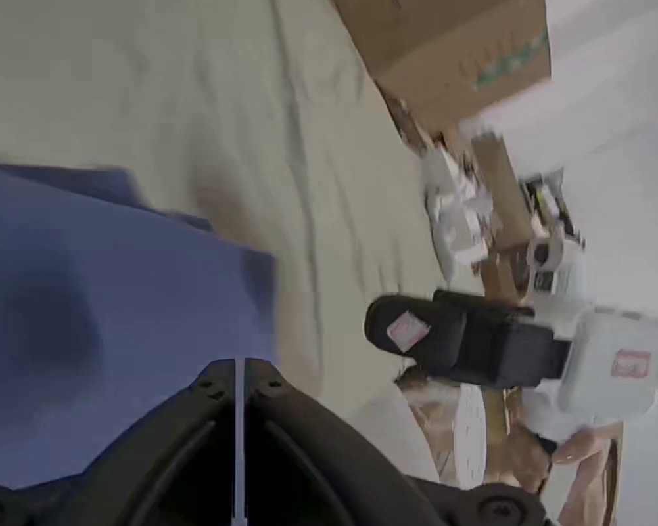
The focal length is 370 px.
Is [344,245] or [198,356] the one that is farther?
[344,245]

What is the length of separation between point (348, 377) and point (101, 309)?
26.4 centimetres

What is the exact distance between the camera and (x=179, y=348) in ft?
0.678

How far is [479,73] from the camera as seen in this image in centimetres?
93.2

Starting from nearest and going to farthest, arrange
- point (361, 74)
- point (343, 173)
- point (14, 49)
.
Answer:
point (14, 49) < point (343, 173) < point (361, 74)

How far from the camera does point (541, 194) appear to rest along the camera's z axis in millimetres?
2288

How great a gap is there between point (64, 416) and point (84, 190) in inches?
5.11

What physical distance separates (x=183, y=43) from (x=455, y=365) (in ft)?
1.142

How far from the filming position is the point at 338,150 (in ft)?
1.674

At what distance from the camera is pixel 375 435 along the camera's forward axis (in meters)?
0.418

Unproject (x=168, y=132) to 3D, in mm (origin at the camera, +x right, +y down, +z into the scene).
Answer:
(-120, -99, 254)

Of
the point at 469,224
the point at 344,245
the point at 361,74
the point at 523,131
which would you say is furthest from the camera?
the point at 523,131

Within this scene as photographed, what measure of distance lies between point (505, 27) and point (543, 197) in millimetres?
1838

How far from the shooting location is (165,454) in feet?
0.211

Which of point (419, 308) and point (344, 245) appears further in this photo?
point (344, 245)

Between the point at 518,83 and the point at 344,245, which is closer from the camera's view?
the point at 344,245

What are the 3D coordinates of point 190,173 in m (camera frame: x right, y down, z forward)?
(-0.104, -0.067, 0.263)

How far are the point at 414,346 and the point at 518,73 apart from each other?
44.20 inches

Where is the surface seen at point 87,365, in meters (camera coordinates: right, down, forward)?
(-0.117, 0.056, 0.156)

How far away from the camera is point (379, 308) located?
0.222 m

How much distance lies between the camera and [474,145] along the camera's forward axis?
1.739 meters

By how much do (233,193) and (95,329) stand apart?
0.169m

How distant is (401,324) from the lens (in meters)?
0.216
